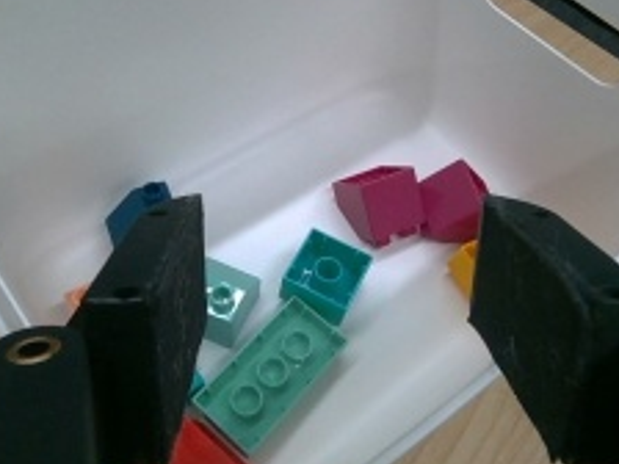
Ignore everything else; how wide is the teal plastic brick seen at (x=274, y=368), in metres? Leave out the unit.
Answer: 0.031
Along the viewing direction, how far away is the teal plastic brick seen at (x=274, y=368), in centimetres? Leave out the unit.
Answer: 25.4
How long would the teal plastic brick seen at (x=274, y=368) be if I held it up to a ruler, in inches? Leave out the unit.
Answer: 2.4
